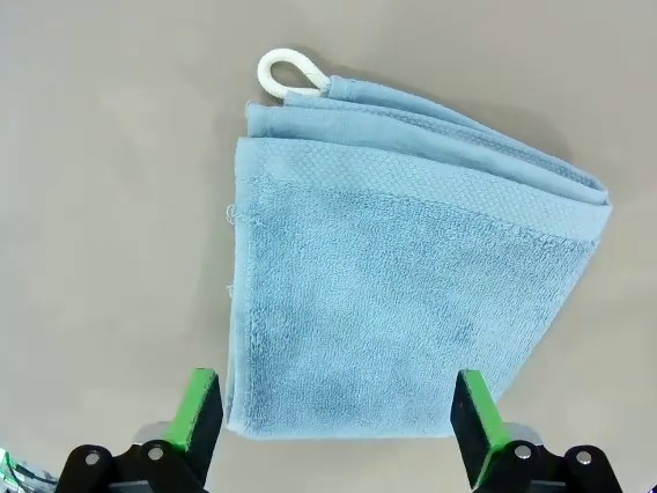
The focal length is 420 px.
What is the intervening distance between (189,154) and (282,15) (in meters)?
0.075

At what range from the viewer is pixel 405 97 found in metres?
0.167

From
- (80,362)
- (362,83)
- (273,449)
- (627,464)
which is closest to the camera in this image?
(362,83)

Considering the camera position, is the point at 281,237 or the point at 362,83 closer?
the point at 362,83

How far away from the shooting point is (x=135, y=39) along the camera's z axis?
0.516 ft

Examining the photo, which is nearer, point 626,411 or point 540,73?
point 540,73

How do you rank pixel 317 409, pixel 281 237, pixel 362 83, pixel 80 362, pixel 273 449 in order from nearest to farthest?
pixel 362 83
pixel 281 237
pixel 317 409
pixel 80 362
pixel 273 449

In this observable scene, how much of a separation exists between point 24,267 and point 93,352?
0.231ft

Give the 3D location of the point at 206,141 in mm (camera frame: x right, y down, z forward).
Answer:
(-55, -47, 181)

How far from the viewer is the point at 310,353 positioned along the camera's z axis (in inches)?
8.30

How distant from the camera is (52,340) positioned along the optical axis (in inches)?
9.19

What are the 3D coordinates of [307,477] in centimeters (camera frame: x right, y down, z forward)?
(-1.9, 18.6, 30.3)

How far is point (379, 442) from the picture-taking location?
0.284 metres

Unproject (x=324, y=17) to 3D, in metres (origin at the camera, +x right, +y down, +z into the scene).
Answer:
(-0.002, -0.096, 0.158)

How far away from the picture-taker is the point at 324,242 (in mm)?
187

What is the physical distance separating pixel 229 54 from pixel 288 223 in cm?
7.8

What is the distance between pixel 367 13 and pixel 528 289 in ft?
0.496

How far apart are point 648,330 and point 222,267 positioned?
1.000ft

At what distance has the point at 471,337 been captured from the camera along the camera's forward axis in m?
0.212

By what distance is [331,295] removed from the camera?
0.200 metres

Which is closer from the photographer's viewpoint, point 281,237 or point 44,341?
point 281,237

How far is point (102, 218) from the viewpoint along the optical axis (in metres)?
0.196

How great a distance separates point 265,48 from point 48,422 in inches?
13.07
